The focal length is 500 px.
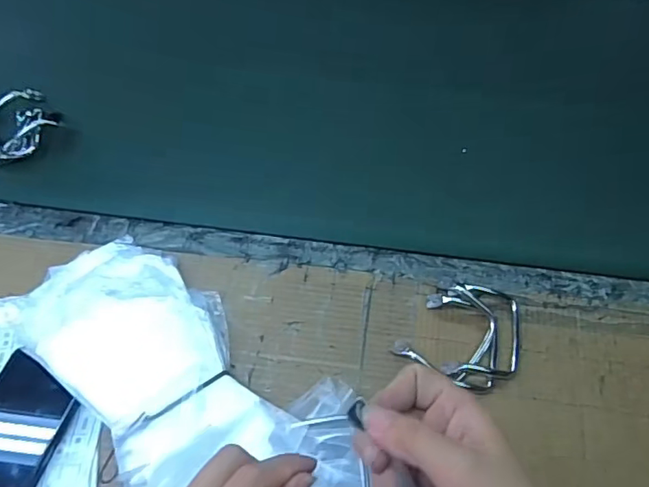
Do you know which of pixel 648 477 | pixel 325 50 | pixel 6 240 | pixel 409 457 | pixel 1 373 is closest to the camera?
pixel 409 457

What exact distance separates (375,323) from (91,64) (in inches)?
18.24

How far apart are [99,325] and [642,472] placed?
0.50 metres

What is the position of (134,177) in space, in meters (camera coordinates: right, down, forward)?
(-0.234, -0.085, 0.671)

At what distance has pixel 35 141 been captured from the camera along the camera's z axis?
2.044ft

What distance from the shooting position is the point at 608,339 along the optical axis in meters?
0.48

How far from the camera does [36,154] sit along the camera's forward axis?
626 mm

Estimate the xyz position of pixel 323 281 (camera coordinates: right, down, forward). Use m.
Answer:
(0.003, 0.039, 0.534)

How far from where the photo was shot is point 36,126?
62.3 cm

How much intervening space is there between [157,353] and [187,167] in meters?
0.30

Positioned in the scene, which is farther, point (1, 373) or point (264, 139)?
point (264, 139)

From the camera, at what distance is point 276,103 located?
2.376 ft

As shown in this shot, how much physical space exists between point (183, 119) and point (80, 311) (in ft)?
0.99

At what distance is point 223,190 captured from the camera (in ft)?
2.36

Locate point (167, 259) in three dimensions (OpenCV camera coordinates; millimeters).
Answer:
(-154, 15, 535)

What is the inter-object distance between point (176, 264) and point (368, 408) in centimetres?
31.1

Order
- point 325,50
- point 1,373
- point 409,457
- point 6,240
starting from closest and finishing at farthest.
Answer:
point 409,457 < point 1,373 < point 6,240 < point 325,50

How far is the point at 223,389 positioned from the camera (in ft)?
1.52

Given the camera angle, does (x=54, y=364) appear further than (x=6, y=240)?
No

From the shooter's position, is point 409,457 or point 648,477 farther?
point 648,477

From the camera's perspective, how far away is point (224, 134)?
0.72 meters

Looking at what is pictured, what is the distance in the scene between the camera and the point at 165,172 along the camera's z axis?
0.69m

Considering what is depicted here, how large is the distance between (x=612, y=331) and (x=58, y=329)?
53.0cm
